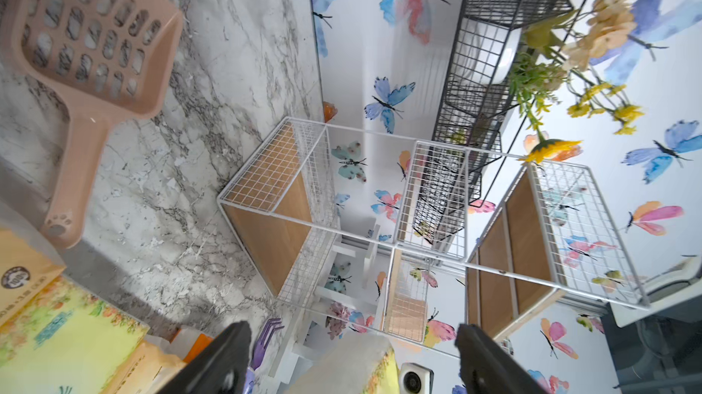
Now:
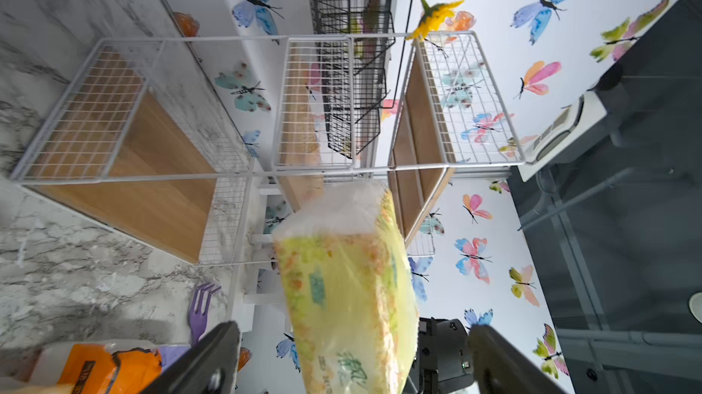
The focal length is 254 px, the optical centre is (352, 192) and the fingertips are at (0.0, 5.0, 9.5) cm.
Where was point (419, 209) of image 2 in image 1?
[509, 320]
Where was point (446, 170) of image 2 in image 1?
[555, 290]
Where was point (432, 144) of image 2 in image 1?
[538, 259]
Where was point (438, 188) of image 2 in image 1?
[541, 305]
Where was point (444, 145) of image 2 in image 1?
[556, 264]
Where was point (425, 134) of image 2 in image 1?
[529, 245]
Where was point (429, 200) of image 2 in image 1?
[525, 314]
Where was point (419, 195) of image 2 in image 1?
[513, 306]
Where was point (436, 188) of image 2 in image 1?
[539, 304]
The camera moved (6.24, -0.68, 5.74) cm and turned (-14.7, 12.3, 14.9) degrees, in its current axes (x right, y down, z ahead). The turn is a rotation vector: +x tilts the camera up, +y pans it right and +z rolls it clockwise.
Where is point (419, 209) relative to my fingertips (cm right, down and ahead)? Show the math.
Same point in image 1: (509, 320)
Lens distortion: small
With the camera's turn undone = (509, 320) rotated by (14.7, -12.3, -14.9) degrees = (449, 208)
Disparity in x = 449 - 419 = 30 px
Pixels from centre = 449 - 352 = 97 px
Depth = (focal length * move right - pixels from centre * move ahead) / disparity = (254 * 6.24 - 97 * 5.74) / 30 = (1584.96 - 556.78) / 30 = 1028.18 / 30 = 34.3 cm
Right of the camera = (x - centre x) * depth / focal length = (419 - 352) * 34.3 / 254 = 9.0 cm
Down from the camera = (y - centre y) * depth / focal length = (209 - 192) * 34.3 / 254 = 2.3 cm
Offset = (right, down, depth) - fingertips = (9.0, 2.3, 34.3) - (0.0, 5.0, 9.5) = (9.0, -2.7, 24.8) cm
Between the fingers? no
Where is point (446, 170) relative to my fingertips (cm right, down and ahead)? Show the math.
Same point in image 1: (555, 290)
Lens distortion: small
With the camera's turn undone = (555, 290) rotated by (14.7, -12.3, -14.9) degrees = (480, 174)
Disparity in x = 480 - 446 = 34 px
Pixels from centre = 480 - 352 = 128 px
Depth = (focal length * move right - pixels from centre * move ahead) / disparity = (254 * 6.24 - 128 * 5.74) / 34 = (1584.96 - 734.72) / 34 = 850.24 / 34 = 25.0 cm
Right of the camera ~ 9.1 cm
Down from the camera ~ -2.0 cm
Offset = (right, down, depth) - fingertips = (9.1, -2.0, 25.0) - (0.0, 5.0, 9.5) = (9.1, -7.0, 15.5) cm
Between the fingers? no
